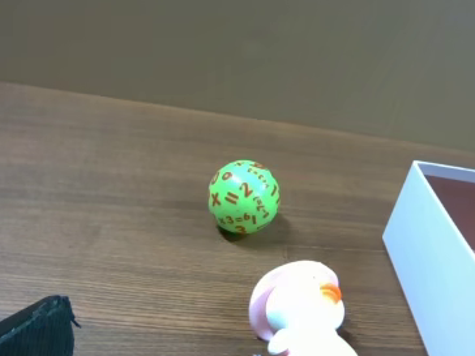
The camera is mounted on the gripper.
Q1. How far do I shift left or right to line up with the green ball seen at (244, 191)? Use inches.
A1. 1.1 inches left.

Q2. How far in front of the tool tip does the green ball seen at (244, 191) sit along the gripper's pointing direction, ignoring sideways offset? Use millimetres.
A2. 237 millimetres.

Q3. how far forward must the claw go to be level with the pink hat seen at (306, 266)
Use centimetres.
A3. 16.5 centimetres.

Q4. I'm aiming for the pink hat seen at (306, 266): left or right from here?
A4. Right.

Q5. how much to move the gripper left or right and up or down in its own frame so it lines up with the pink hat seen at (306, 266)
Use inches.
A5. 0.7 inches right, 4.7 inches down.

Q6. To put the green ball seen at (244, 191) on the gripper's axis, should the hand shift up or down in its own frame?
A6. Down.

